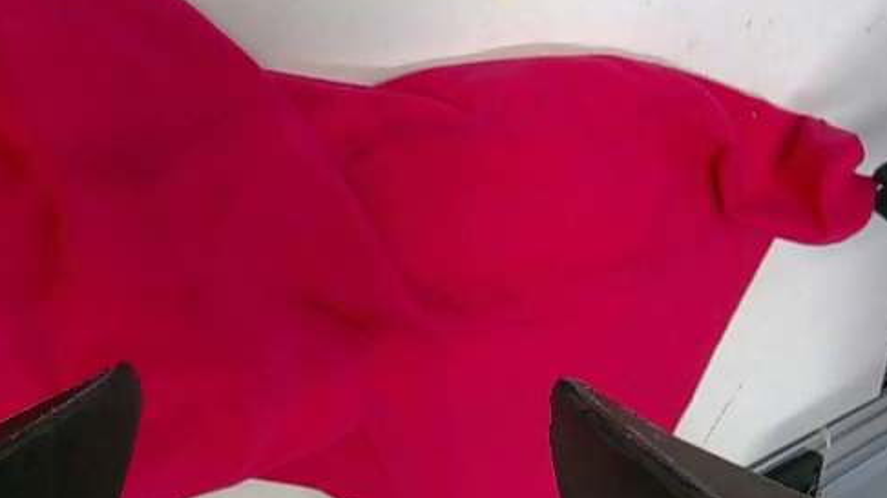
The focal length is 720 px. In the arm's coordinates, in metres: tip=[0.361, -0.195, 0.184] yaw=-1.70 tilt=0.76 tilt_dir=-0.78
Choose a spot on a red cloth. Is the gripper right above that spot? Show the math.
Red cloth: at (52, 183)
Going straight down, the gripper lands at: (156, 244)
Gap right in the picture ≈ -0.036 m
Gap up in the picture ≈ 0.027 m
Picture right, in the arm's axes = (cos(yaw), sin(yaw)) = (cos(-1.70), sin(-1.70)) = (-0.129, -0.992)
Picture up, in the arm's axes = (-sin(yaw), cos(yaw)) = (0.992, -0.129)
Move = gap right × picture right + gap up × picture up = -0.036 × (-0.129, -0.992) + 0.027 × (0.992, -0.129) = (0.031, 0.032) m
Target = tip + move = (0.361, -0.195) + (0.031, 0.032) = (0.392, -0.163) m
Length of the move = √(0.031² + 0.032²) = 0.045 m
Lined up (within 0.02 m)? 0.045 ≥ 0.02, so no
